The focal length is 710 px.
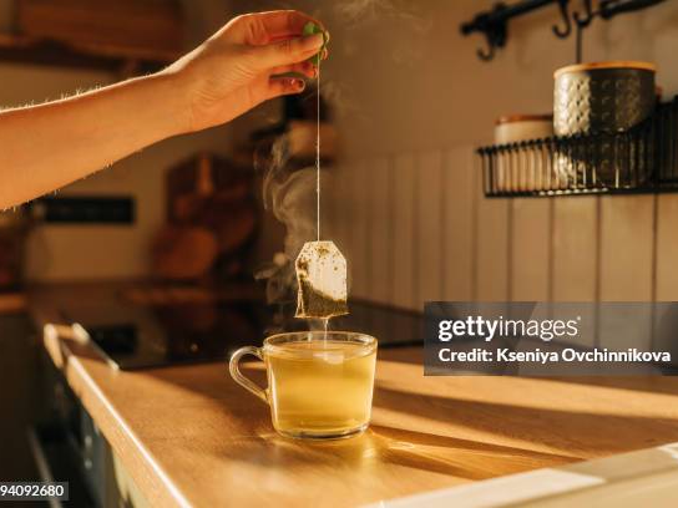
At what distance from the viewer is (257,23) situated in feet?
2.88

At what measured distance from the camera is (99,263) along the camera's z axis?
2.52m

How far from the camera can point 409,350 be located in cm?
118

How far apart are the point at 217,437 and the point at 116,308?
3.72 ft

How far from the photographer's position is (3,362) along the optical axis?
188 cm

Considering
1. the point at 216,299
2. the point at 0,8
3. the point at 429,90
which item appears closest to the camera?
the point at 429,90

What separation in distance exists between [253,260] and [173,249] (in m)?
0.29

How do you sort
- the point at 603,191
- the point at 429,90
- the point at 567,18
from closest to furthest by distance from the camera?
the point at 603,191
the point at 567,18
the point at 429,90

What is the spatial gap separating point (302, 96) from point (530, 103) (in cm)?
98

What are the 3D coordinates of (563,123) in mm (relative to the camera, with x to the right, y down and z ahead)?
(322, -186, 1012)

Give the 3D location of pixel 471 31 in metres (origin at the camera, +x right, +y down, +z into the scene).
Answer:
(0.27, -0.45, 1.43)

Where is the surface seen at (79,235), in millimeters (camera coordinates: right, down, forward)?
(-899, -63, 2486)

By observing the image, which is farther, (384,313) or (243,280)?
(243,280)

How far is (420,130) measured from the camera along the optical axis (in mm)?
1651

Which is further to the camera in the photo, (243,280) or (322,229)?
(243,280)

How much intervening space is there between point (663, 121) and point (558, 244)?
35 centimetres

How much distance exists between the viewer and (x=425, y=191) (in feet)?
5.36

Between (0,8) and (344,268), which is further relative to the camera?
(0,8)

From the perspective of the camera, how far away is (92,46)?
226cm

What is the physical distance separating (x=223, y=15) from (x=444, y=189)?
147cm

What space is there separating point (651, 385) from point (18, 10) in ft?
6.94

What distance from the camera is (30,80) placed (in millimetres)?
2425

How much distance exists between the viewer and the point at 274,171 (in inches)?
48.9
